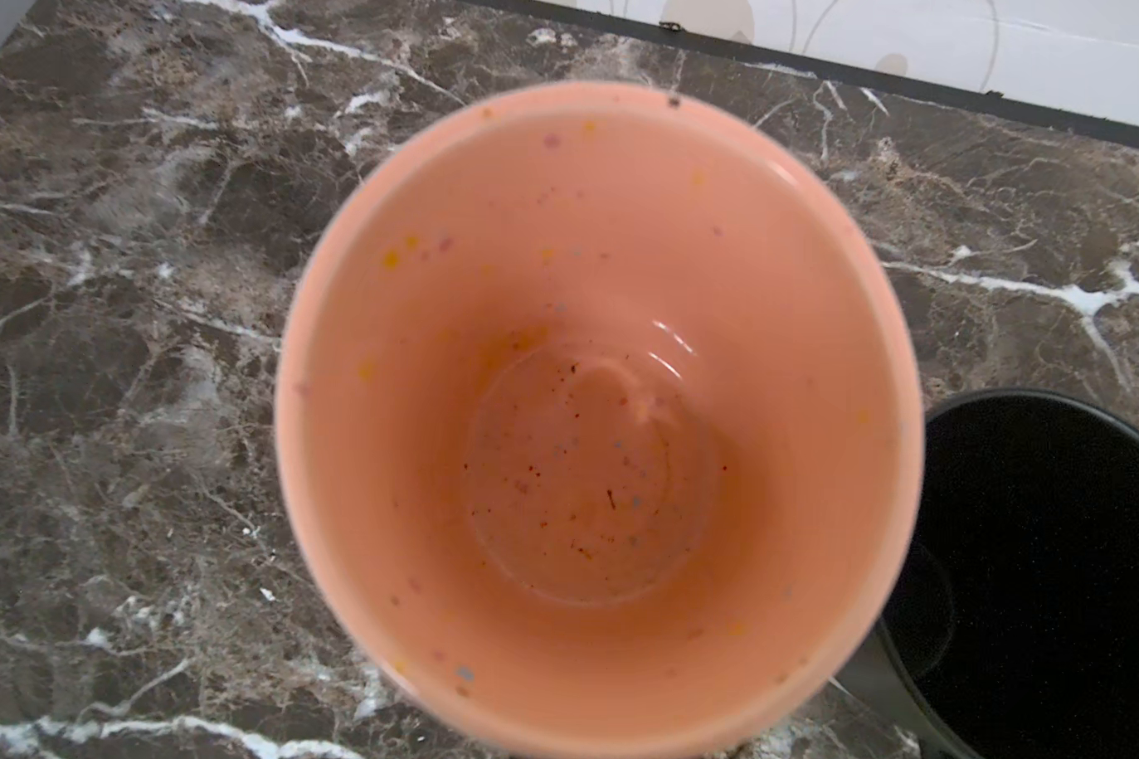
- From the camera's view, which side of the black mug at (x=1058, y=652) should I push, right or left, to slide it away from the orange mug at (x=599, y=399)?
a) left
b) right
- a
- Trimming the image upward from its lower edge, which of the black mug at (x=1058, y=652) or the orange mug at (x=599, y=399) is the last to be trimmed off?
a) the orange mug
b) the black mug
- a
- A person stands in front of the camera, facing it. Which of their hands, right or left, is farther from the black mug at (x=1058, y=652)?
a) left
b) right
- b
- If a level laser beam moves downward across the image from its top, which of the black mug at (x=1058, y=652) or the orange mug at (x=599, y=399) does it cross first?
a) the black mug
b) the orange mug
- b
